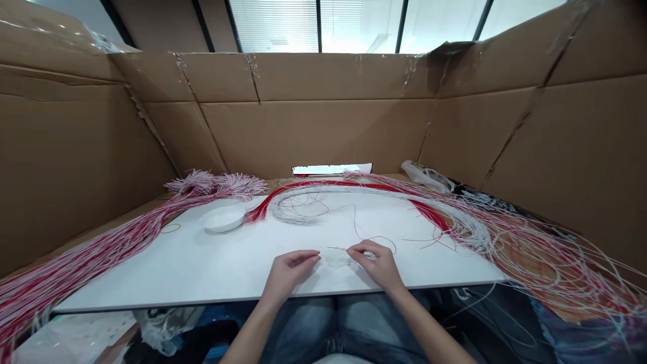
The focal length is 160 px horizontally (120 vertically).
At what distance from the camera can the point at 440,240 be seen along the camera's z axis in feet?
1.352

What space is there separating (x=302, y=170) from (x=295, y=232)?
0.455 meters

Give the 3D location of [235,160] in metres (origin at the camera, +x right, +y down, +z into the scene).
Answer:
(-0.438, -0.124, 0.758)

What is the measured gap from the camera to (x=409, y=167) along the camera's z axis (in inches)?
30.35

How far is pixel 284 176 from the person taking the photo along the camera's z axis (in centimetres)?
82.8

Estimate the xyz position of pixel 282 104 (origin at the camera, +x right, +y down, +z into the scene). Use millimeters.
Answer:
(-175, -376, 610)

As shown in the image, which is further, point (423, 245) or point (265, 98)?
point (265, 98)

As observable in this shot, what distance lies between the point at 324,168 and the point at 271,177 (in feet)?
0.899

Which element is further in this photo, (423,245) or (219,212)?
(219,212)

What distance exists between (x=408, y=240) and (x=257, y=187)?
0.610 meters

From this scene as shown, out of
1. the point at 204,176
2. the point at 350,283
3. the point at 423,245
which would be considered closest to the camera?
the point at 350,283

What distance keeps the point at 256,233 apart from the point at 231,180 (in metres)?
0.374

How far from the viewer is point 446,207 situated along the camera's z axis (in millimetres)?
538

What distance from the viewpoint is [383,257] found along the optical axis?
28.9 cm

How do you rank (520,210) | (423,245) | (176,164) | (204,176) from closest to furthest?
(423,245), (520,210), (204,176), (176,164)

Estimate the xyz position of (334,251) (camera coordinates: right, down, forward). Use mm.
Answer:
(12, 223, 381)

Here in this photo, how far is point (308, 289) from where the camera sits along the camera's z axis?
30.5 cm

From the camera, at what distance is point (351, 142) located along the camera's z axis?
0.731m

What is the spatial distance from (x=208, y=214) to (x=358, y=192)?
535 millimetres

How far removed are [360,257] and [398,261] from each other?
0.128m

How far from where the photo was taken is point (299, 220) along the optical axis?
1.618 feet

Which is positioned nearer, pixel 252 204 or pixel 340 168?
pixel 252 204

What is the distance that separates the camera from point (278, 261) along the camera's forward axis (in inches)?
11.94
